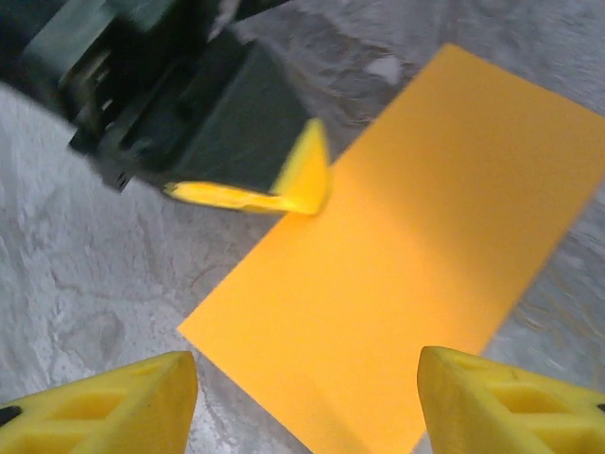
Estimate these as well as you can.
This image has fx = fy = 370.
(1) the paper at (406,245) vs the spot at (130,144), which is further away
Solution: paper at (406,245)
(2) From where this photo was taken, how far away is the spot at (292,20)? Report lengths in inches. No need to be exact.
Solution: 10
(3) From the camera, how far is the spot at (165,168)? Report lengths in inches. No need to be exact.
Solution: 5
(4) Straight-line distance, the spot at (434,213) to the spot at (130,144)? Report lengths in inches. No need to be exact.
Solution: 5
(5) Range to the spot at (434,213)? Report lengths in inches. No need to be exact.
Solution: 6
